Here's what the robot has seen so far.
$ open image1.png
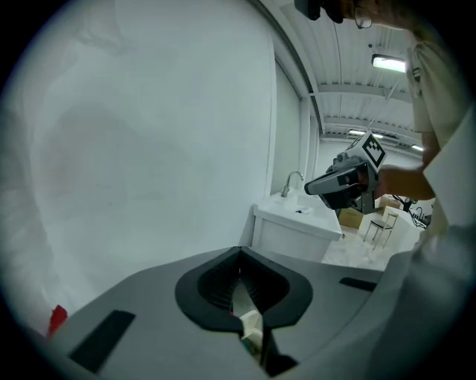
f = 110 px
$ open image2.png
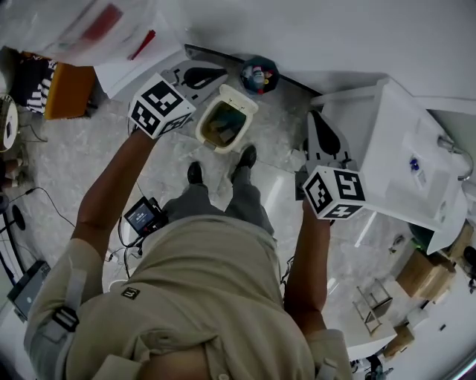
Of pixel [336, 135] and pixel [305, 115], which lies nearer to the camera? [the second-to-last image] That's pixel [305, 115].
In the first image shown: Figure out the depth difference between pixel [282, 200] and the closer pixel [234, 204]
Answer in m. It's 0.329 m deeper.
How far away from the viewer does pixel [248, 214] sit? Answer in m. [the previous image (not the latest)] Pixel [248, 214] sits about 0.708 m away.
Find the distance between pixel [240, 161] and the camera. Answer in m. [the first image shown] Approximately 0.552 m.
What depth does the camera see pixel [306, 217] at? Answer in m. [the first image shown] Roughly 0.584 m from the viewpoint.
